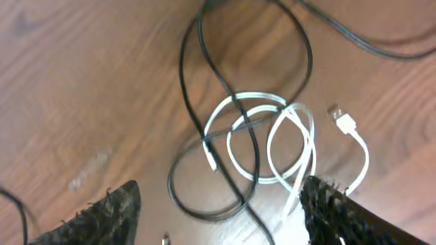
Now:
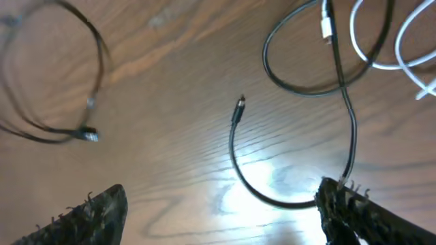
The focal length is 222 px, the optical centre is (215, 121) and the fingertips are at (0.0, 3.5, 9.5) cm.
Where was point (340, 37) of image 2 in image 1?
[225, 163]
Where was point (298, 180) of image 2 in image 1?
out of view
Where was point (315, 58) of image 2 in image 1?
[214, 185]
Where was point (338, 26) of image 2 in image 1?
[221, 156]
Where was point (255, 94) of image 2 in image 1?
[176, 230]
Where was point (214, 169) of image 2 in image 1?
out of view
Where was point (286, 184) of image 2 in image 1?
out of view
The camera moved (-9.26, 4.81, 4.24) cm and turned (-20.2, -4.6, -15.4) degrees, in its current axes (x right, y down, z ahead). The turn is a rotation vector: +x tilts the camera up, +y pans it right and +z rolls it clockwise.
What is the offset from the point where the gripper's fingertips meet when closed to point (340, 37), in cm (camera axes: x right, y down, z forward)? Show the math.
In image 1: (225, 163)
Lens distortion: small
With the camera's turn undone = (225, 163) rotated by (20.2, 4.6, 15.4) degrees = (242, 88)
Shift in x = 242 - 340 = -98 px
Pixels from centre = 242 - 215 = 27 px
Depth = (focal length * move right - pixels from centre * move ahead) / shift = (222 * (-9.26) - 27 * 4.24) / (-98) = (-2055.72 - 114.48) / (-98) = -2170.2 / (-98) = 22.1 cm
Right of the camera = (x - centre x) * depth / focal length = (340 - 215) * 22.1 / 222 = 12.4 cm
Down from the camera = (y - centre y) * depth / focal length = (37 - 121) * 22.1 / 222 = -8.4 cm
Offset = (right, down, depth) - fingertips = (12.4, -8.4, 22.1) - (0.0, 3.5, 9.5) = (12.4, -11.9, 12.6) cm
Between the fingers? no
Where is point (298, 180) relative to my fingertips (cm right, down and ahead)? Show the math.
In image 1: out of view, so can't triangulate
Estimated depth ~ 26.8 cm
Right of the camera = (x - centre x) * depth / focal length = (298 - 215) * 26.8 / 222 = 10.0 cm
Down from the camera = (y - centre y) * depth / focal length = (180 - 121) * 26.8 / 222 = 7.1 cm
Offset = (right, down, depth) - fingertips = (10.0, 7.1, 26.8) - (0.0, 3.5, 9.5) = (10.0, 3.6, 17.3) cm
Between the fingers? no
